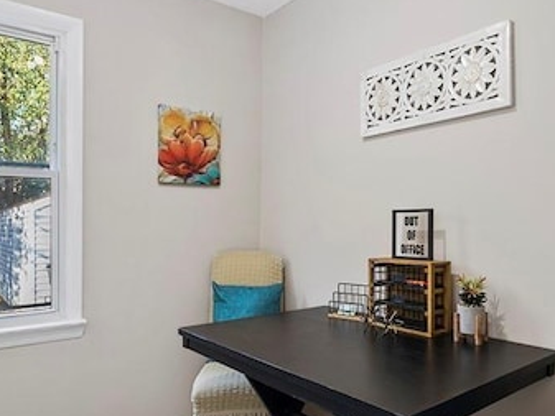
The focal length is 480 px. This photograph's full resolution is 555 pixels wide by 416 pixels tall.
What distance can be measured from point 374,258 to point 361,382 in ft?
2.65

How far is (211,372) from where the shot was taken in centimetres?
220

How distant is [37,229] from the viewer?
232cm

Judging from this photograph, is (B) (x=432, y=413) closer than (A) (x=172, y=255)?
Yes

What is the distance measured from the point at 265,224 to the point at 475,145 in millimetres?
1410

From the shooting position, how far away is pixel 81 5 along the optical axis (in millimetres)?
2387

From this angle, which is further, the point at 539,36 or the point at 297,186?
the point at 297,186

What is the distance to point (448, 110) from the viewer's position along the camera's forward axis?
1.91 m

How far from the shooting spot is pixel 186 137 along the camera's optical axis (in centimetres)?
267

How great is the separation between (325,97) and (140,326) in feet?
5.05

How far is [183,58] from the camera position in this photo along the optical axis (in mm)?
2699

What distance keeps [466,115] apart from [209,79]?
1494mm

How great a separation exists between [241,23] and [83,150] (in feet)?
4.09

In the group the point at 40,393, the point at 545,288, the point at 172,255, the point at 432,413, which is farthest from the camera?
the point at 172,255

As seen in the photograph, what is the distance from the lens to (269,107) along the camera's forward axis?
2.93 metres

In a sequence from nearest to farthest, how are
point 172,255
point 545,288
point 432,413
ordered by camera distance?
point 432,413 → point 545,288 → point 172,255

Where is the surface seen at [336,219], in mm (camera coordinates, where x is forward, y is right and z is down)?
(2424, 303, 64)

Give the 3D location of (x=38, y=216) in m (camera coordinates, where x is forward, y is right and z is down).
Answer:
(2.32, -1.15, 0.05)

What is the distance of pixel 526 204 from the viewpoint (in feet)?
5.52

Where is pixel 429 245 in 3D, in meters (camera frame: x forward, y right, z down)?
(1.89, 0.60, 0.15)

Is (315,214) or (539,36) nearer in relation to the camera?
(539,36)

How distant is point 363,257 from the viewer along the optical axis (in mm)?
2267

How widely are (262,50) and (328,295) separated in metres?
1.57
